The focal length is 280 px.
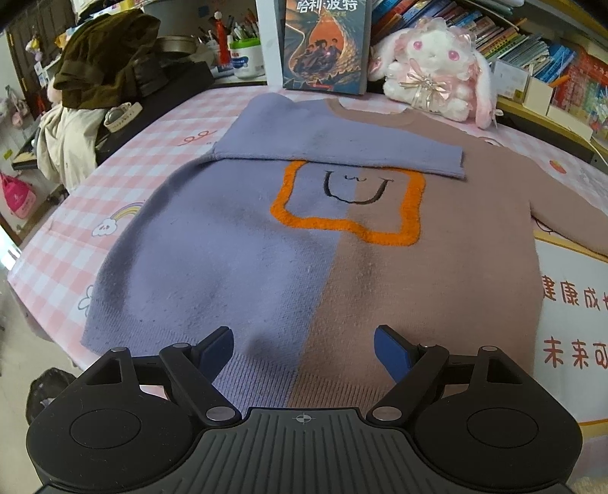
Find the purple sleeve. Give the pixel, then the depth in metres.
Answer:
(342, 152), 0.300 metres

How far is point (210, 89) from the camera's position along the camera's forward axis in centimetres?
59.1

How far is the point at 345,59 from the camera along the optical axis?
0.395m

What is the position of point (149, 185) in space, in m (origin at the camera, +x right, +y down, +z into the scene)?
(-0.198, -0.097, 0.312)

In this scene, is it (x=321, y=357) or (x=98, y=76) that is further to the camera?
(x=98, y=76)

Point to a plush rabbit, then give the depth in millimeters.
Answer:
[433,72], 344 millimeters

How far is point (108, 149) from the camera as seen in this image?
403 millimetres

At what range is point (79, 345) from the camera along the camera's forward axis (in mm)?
178

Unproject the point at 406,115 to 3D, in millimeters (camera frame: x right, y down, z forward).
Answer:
(152, -219, 364)

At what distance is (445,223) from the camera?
22.9 cm

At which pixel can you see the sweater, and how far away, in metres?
(304, 247), 0.217 metres

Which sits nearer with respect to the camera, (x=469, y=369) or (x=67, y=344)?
(x=469, y=369)

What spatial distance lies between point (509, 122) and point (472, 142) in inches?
8.62

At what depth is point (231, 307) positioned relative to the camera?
0.191m

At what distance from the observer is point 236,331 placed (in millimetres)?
178

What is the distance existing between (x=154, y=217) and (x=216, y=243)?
8.8cm

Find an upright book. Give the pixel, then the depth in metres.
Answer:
(327, 46), 0.396 metres

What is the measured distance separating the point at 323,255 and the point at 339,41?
0.416 metres

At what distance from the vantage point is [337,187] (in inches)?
10.37

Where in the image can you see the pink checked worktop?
(76, 228)

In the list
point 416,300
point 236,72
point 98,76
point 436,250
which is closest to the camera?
point 416,300

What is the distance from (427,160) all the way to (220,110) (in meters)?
0.376
